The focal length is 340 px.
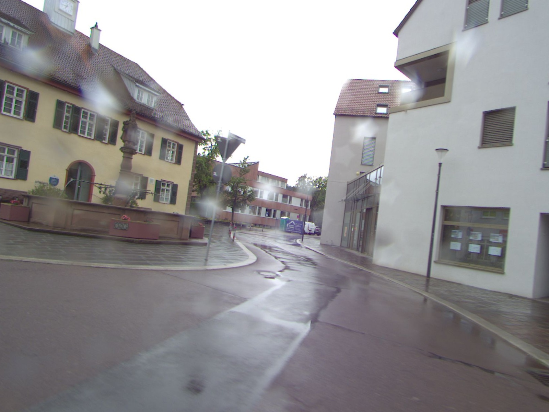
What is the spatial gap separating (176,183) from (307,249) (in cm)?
1219

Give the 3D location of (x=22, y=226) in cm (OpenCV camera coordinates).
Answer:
(-857, 69, 1197)

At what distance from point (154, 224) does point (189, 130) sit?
57.1 feet

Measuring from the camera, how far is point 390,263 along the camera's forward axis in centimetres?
1518

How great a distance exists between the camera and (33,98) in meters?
19.0

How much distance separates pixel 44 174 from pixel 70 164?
151 cm

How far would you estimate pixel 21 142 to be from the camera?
735 inches

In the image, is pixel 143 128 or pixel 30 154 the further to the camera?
pixel 143 128

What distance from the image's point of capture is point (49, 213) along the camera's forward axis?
11.6 m

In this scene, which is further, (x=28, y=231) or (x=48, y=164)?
(x=48, y=164)

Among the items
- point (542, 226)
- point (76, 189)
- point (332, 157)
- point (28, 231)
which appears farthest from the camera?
point (332, 157)

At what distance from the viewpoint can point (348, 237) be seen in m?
25.6

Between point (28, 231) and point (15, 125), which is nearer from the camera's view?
point (28, 231)

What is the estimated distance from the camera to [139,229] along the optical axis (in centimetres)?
1114

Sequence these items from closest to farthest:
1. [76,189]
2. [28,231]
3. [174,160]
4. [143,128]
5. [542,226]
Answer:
[28,231], [542,226], [76,189], [143,128], [174,160]

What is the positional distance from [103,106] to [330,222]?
18.4 m

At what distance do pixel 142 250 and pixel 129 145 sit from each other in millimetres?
6176

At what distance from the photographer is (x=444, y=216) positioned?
13826mm

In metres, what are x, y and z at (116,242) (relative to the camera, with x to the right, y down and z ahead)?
(-4.84, 1.09, 10.64)

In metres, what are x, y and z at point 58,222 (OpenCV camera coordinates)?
(-6.93, 0.53, 11.20)

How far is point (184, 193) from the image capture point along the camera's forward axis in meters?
27.8

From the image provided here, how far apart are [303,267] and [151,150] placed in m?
17.7

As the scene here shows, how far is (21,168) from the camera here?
1866 centimetres
